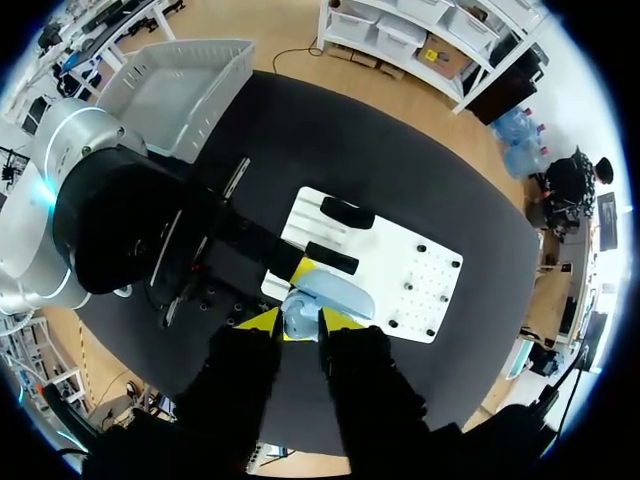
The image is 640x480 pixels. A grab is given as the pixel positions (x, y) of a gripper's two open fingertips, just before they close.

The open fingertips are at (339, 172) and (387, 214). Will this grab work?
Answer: No

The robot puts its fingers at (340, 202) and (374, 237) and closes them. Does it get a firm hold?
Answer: No

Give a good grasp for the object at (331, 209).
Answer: [[338, 232], [349, 199]]

